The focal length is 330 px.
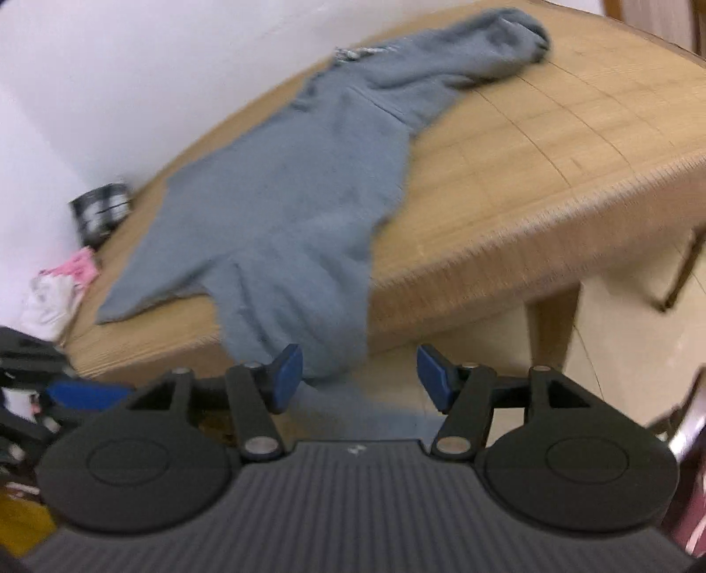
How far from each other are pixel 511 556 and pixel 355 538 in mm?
26

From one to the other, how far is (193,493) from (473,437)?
0.06 metres

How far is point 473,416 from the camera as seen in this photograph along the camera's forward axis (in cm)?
7.0

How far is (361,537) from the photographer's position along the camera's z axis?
41 millimetres

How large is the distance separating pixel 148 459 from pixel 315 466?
3.4 cm

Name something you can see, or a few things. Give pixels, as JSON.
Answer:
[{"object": "grey sweater", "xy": [300, 207]}, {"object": "table", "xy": [552, 176]}]

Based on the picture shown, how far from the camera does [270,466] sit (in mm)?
55

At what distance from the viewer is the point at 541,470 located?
5.0 centimetres

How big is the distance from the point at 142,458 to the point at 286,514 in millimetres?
32

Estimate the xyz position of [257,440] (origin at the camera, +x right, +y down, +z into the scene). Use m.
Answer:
(-0.021, 0.028, 0.061)

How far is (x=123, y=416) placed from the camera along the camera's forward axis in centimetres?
6.0

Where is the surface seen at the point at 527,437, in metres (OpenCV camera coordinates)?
(0.036, 0.028, 0.059)

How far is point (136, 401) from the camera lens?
6.9 cm

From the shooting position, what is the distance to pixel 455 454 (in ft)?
0.19

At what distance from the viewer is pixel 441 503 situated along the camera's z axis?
0.05 m
